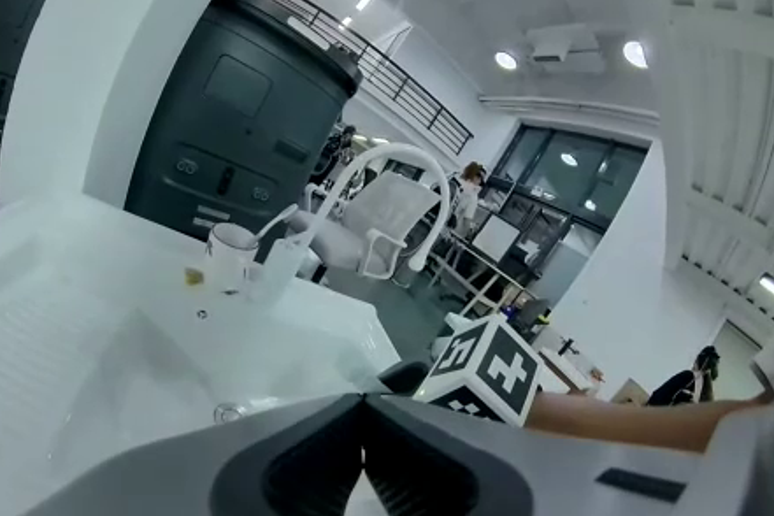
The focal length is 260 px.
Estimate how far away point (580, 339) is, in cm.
335.2
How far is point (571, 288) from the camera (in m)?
3.764
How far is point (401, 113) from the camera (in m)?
5.501
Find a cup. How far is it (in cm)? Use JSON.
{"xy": [230, 250], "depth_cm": 35.6}
